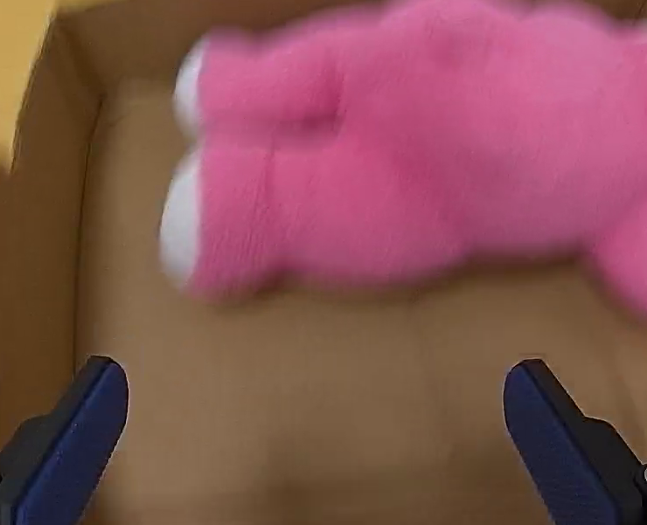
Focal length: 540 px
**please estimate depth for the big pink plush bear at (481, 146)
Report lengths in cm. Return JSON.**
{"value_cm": 20.8}

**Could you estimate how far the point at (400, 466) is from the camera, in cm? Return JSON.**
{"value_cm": 23.3}

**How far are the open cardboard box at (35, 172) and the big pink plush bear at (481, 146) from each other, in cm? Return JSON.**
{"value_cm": 21.0}

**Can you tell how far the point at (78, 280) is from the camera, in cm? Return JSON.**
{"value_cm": 26.8}

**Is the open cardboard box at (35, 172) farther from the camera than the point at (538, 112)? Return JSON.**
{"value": true}

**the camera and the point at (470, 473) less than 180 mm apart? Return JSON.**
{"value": false}

